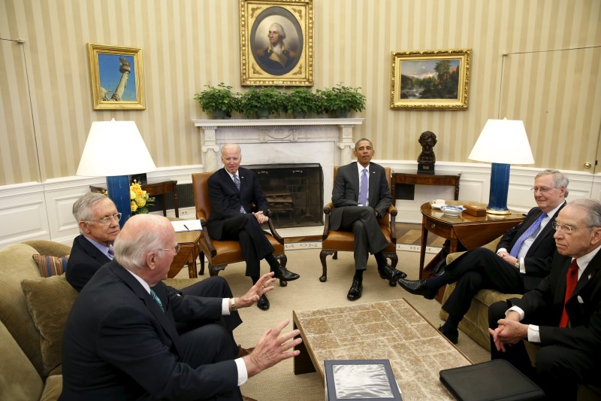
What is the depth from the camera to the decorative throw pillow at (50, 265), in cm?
248.4
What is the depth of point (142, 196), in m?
3.605
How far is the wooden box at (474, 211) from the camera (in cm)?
401.6
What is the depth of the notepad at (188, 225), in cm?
379.9
